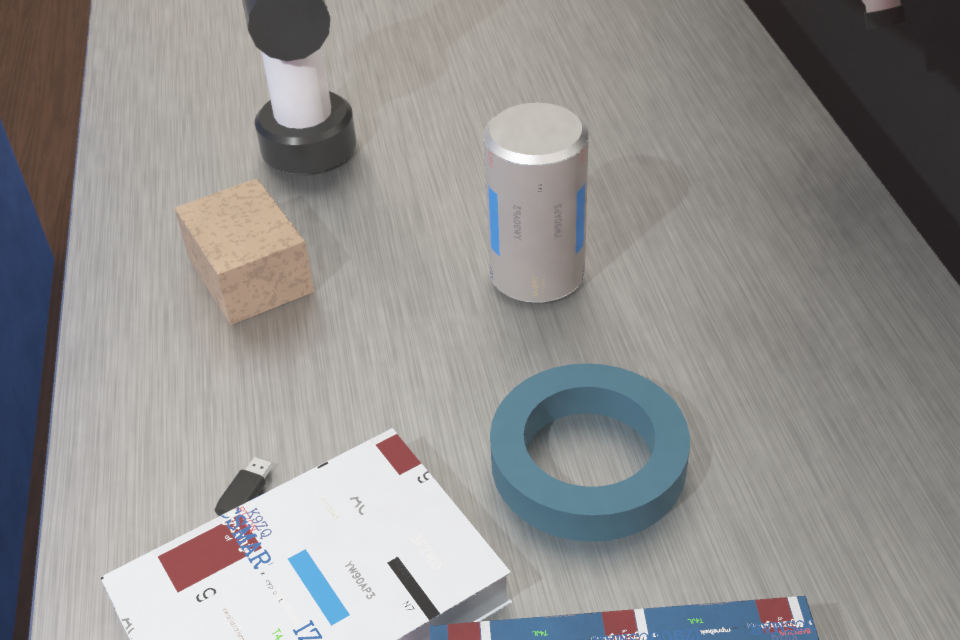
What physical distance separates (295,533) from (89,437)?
0.577ft

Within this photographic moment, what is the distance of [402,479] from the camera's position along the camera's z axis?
0.65m

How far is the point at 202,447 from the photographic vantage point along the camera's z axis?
0.71 m

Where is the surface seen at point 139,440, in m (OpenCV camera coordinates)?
(-0.210, 0.074, 0.715)

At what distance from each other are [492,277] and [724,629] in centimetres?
31.5

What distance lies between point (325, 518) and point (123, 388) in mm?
197

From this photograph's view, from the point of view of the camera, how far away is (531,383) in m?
0.70

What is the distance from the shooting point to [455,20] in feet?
3.53

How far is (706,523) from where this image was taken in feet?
2.14

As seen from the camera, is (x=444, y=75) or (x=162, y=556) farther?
(x=444, y=75)

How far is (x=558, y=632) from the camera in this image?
0.57 m

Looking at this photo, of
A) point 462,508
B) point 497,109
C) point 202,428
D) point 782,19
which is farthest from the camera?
point 782,19

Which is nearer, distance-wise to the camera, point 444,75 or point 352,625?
point 352,625

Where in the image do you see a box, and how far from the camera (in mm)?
[245, 250], 771 mm

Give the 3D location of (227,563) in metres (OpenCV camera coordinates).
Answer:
(-0.133, 0.128, 0.613)

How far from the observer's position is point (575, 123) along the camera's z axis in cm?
73.0

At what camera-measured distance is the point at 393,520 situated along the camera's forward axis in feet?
2.06

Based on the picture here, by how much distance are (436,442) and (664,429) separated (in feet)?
0.45
